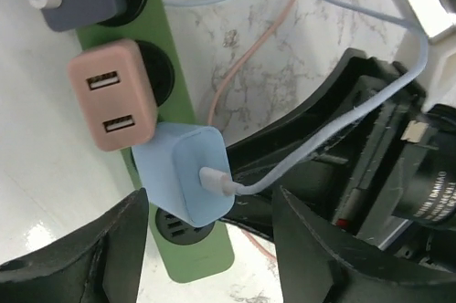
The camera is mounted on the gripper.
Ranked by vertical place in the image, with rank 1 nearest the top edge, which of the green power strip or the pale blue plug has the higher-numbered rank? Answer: the green power strip
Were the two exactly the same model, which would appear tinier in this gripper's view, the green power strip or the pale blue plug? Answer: the green power strip
